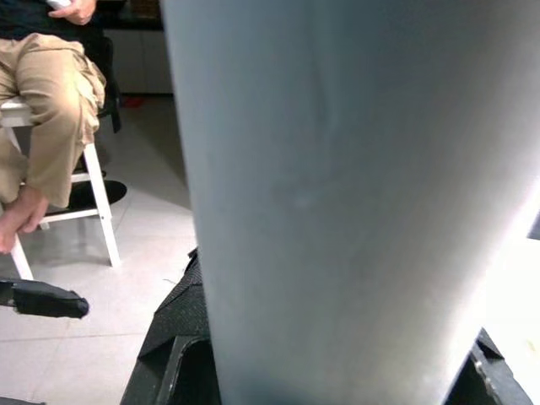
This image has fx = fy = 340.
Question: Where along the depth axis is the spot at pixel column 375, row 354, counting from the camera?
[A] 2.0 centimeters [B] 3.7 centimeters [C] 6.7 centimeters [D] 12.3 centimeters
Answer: [C] 6.7 centimeters

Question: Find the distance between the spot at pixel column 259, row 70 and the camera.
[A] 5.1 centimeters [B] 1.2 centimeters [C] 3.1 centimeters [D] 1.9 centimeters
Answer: [A] 5.1 centimeters

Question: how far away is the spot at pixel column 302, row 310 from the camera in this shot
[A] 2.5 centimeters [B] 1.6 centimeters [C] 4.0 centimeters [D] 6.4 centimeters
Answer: [D] 6.4 centimeters

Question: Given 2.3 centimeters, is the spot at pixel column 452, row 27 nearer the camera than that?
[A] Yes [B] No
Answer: [B] No

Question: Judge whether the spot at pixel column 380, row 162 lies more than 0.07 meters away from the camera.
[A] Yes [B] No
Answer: [B] No

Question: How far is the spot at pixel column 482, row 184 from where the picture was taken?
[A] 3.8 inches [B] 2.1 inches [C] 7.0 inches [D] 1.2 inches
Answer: [B] 2.1 inches

